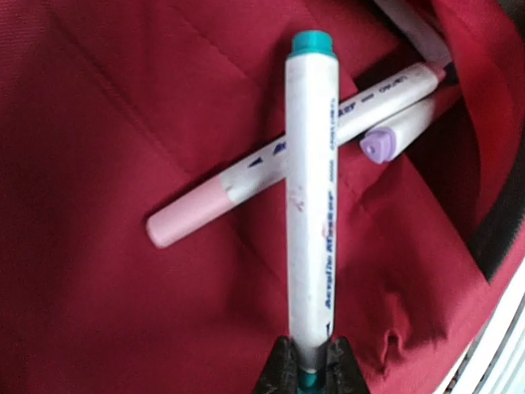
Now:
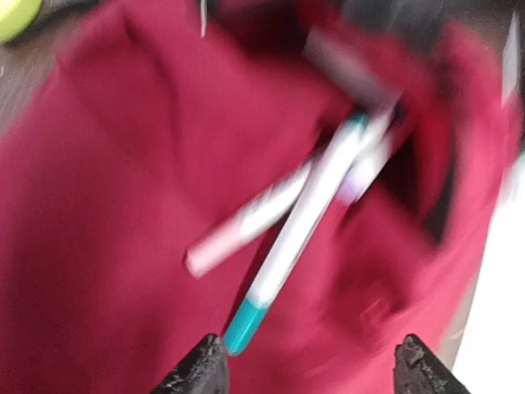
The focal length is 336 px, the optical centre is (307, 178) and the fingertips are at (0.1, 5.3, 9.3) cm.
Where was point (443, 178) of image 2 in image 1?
[505, 175]
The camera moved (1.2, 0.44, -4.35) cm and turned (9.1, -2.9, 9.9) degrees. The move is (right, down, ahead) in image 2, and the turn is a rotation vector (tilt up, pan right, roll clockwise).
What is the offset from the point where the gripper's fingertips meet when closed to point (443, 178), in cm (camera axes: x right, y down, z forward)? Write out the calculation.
Match in image 1: (505, 175)
Lens distortion: too large to triangulate
Estimated depth ≈ 14.2 cm
Right of the camera ≈ 6.1 cm
Down from the camera ≈ 0.0 cm
From the fingertips = (right, down, depth) - fingertips = (6.1, 0.0, 14.2) - (0.1, 5.3, 9.3) = (6.0, -5.3, 4.9) cm
Is that point where the fingertips would close? no
